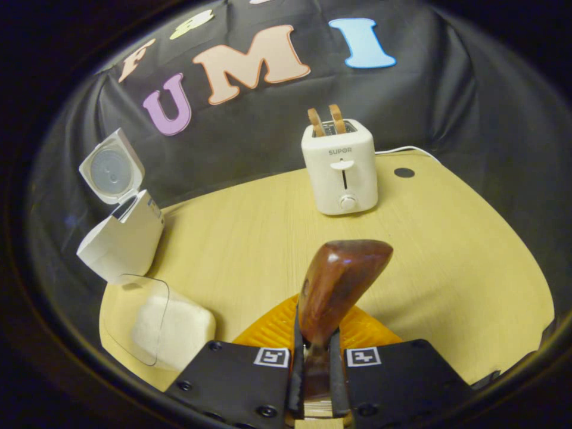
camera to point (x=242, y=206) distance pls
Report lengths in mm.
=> approx. 521 mm
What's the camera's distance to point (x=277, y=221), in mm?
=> approx. 422 mm
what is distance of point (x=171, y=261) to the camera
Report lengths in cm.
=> approx. 42.0 cm
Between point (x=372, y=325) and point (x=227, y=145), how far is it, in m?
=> approx. 0.744 m
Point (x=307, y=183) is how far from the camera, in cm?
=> approx. 51.5 cm
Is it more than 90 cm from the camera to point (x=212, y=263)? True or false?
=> false
